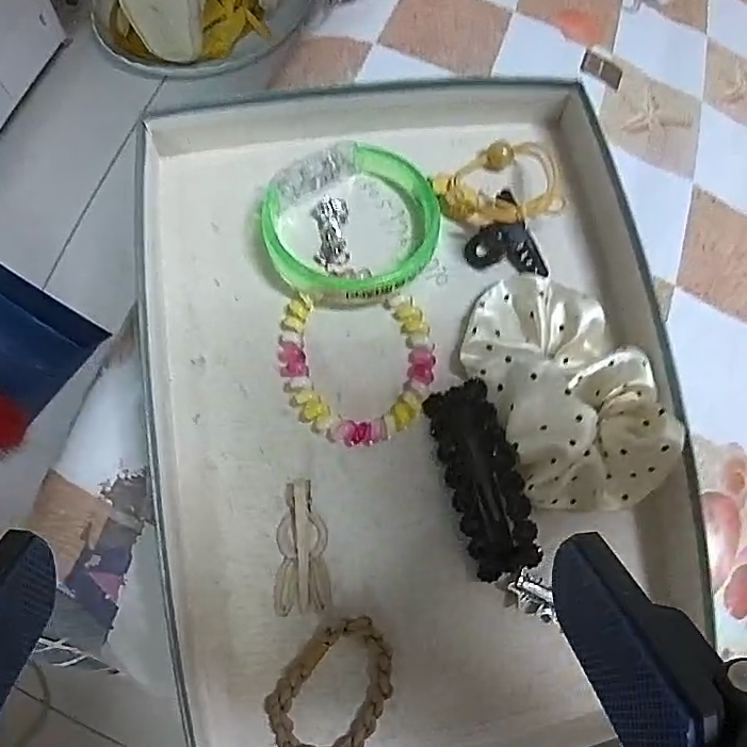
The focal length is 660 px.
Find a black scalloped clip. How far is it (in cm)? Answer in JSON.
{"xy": [483, 491], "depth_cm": 24.5}
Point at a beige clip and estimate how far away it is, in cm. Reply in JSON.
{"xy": [302, 561], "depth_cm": 25.2}
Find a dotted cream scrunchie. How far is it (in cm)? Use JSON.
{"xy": [573, 406], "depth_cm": 23.4}
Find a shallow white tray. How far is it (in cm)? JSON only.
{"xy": [618, 228], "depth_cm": 26.7}
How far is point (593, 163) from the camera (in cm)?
28.0
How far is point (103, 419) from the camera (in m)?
0.280
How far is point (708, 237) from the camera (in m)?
0.294
